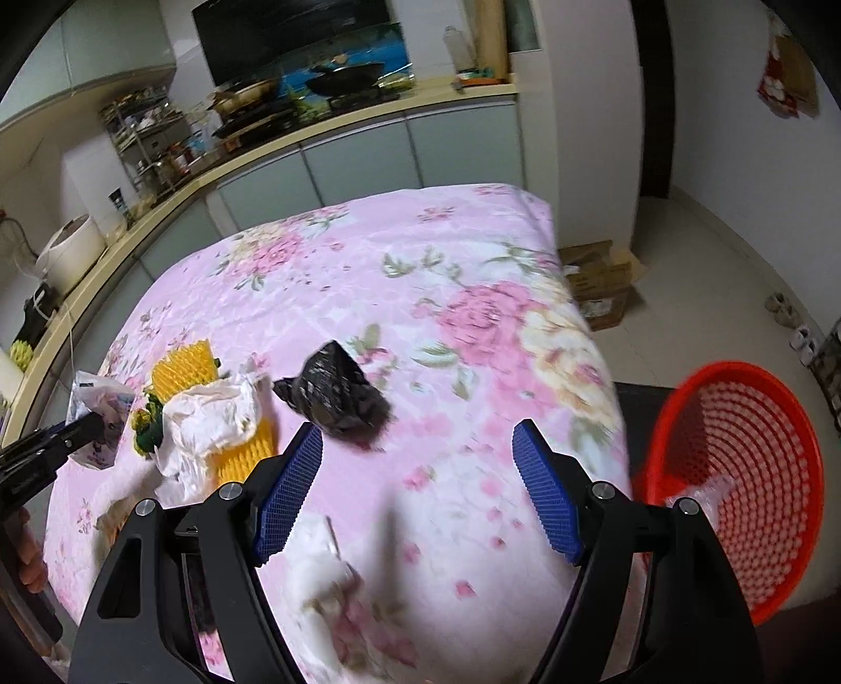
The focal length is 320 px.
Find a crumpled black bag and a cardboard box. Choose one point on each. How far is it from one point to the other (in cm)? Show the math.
Crumpled black bag: at (334, 390), depth ~ 16.4 cm
Cardboard box: at (605, 290), depth ~ 88.7 cm
Gap in the image plane ~ 66.5 cm
Depth gap = 88.7 - 16.4 = 72.3 cm
Total distance = sqrt(gap in the image plane**2 + depth gap**2) = sqrt(66.5**2 + 72.3**2) = 98.2 cm
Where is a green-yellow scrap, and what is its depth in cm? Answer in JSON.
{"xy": [147, 426], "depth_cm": 18.5}
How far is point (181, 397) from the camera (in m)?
0.189
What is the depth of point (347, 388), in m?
0.172
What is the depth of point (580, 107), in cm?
60.6
